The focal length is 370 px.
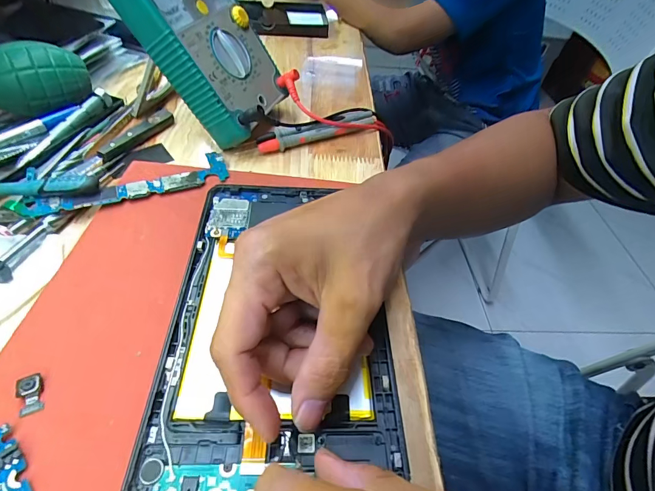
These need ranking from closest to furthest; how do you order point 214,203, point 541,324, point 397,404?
point 397,404 → point 214,203 → point 541,324

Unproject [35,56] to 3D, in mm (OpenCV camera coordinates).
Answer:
(-247, -160, 313)

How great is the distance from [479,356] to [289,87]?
1.109 ft

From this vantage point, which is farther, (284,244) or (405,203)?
(405,203)

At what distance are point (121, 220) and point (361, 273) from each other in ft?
0.640

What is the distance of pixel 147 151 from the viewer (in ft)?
1.098

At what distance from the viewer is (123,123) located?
0.356 metres

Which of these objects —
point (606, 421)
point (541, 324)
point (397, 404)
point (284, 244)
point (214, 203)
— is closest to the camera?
point (284, 244)

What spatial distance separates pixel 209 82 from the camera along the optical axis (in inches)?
11.88

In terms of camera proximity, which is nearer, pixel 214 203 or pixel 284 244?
pixel 284 244

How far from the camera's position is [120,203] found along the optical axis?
0.901 feet

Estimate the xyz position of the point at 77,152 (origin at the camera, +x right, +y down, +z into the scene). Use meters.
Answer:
(-0.209, -0.078, 0.310)

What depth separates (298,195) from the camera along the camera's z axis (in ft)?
0.950

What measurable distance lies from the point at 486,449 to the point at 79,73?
1.694ft

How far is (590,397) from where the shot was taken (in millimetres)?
378

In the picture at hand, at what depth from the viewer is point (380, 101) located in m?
0.857

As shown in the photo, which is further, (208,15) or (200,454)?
(208,15)

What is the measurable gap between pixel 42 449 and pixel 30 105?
0.295 metres

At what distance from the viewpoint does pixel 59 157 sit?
30.3cm

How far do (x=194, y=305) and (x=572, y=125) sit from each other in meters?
0.316

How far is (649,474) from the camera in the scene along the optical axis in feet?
0.898

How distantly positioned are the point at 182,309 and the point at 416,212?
0.144m

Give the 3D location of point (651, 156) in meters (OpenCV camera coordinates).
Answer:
(0.226, -0.062, 0.258)
